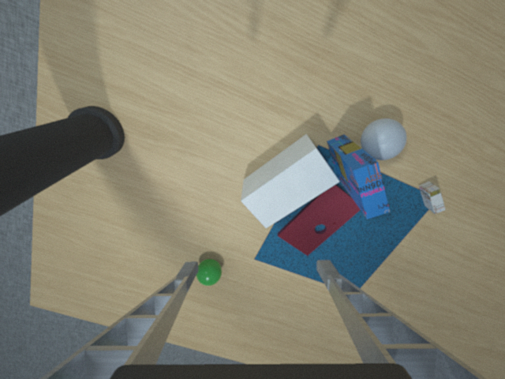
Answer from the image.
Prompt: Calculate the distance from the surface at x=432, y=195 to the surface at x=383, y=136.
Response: 17.0 cm

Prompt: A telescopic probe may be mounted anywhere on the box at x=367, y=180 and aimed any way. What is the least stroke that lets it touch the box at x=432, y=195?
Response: 12.7 cm

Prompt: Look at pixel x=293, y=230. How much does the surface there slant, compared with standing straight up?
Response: 90°

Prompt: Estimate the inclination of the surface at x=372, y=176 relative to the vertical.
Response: 90°

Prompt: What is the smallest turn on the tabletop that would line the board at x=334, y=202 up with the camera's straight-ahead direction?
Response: 35°

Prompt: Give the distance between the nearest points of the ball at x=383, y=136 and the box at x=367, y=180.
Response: 1.6 cm

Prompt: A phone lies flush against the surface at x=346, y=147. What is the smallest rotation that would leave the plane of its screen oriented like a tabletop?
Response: 90°

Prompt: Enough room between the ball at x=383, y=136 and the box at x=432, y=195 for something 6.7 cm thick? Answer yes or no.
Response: Yes

